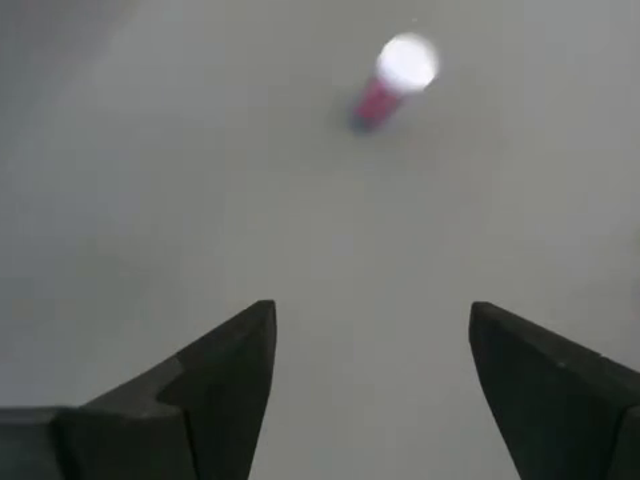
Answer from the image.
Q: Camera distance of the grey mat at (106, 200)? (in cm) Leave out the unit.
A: 21.4
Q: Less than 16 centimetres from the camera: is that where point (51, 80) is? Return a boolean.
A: false
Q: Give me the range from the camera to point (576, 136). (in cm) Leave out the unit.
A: 28.7
